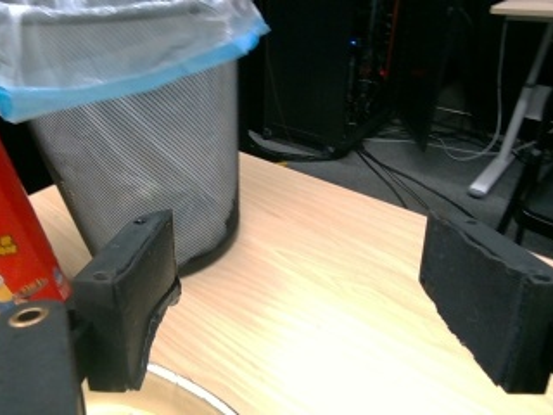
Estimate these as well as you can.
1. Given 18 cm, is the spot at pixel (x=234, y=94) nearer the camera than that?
No.
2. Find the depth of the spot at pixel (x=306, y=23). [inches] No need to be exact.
62 in, roughly.
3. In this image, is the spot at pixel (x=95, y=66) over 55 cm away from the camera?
No.
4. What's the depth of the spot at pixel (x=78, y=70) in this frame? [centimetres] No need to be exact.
25 cm or so.
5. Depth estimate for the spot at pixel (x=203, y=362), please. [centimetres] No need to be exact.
Close to 33 cm.
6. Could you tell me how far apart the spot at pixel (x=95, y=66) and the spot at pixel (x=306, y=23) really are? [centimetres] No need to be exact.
I'd say 149 cm.
